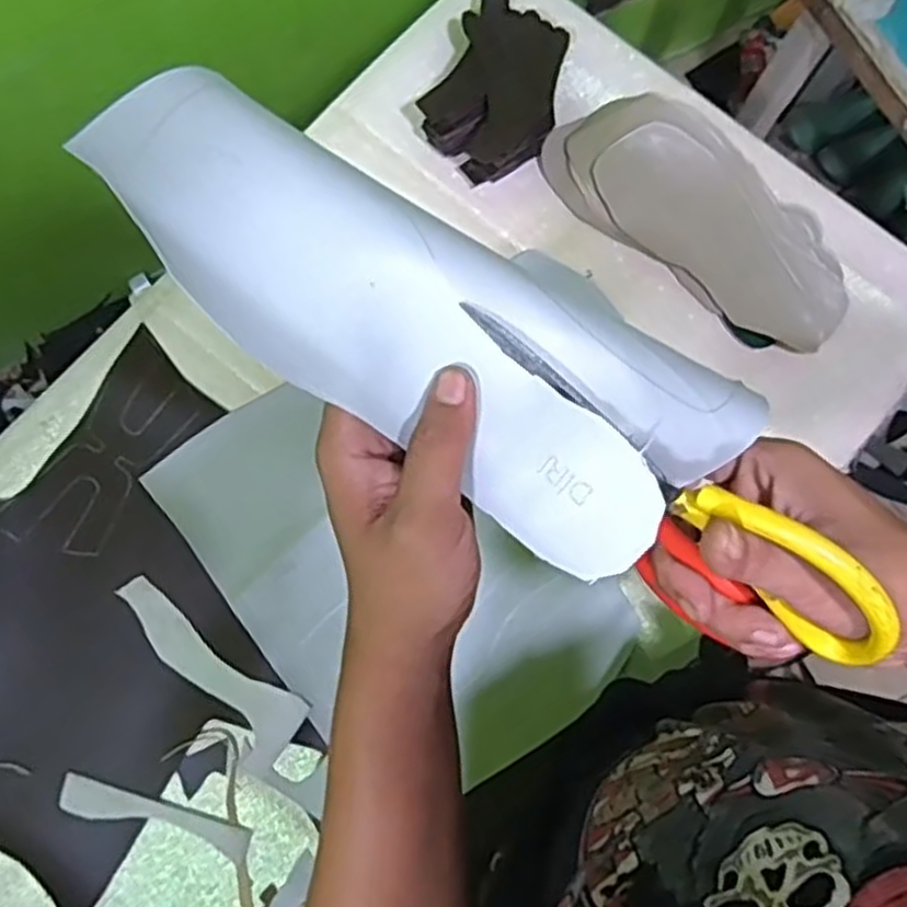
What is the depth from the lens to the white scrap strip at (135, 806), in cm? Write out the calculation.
Opposite edges: (61, 790), (249, 847)
Actual size across the line of sight ~ 16.4 cm
Size in pixels = sqrt((249 - 61)**2 + (847 - 790)**2) = 196 px
Focal length ~ 830 px
Depth = focal length * actual size / size in pixels = 830 * 16.4 / 196 = 69.4 cm
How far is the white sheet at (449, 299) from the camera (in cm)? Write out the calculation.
Opposite edges: (84, 129), (686, 486)
Actual size across the line of sight ~ 26.9 cm
Size in pixels = sqrt((686 - 84)**2 + (486 - 129)**2) = 700 px
Depth = focal length * actual size / size in pixels = 830 * 26.9 / 700 = 31.9 cm
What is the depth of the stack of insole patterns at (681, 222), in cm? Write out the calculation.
Opposite edges: (558, 127), (840, 323)
Actual size across the line of sight ~ 32.8 cm
Size in pixels = sqrt((840 - 558)**2 + (323 - 127)**2) = 343 px
Depth = focal length * actual size / size in pixels = 830 * 32.8 / 343 = 79.4 cm
